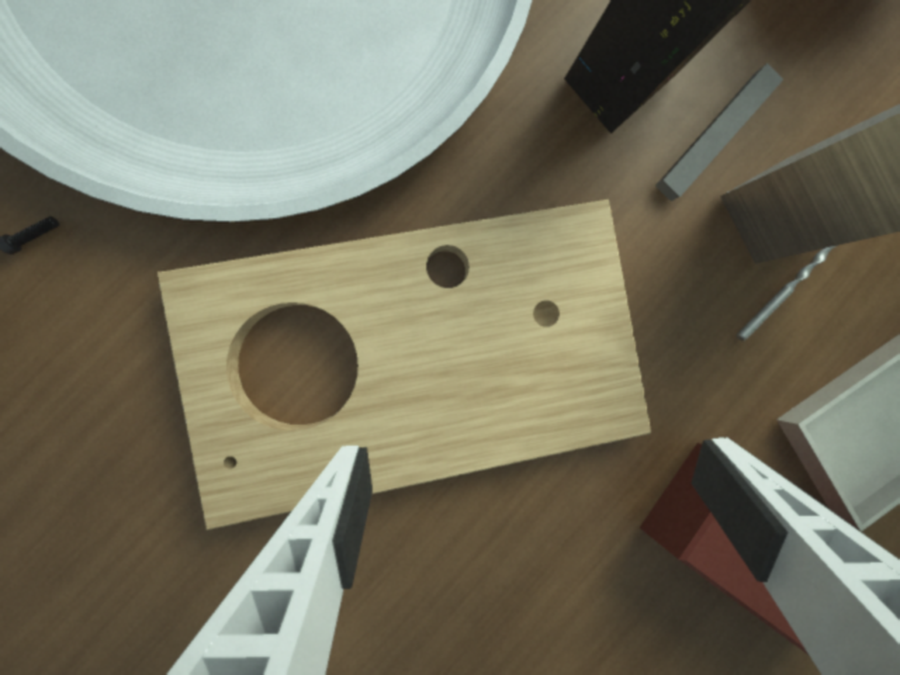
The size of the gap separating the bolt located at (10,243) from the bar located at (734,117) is 21.4 cm.
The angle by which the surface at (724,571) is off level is 0 deg.
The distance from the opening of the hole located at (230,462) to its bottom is 0.8 cm.
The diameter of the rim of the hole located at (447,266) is 1.5 cm.
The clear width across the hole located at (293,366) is 4.3 cm.
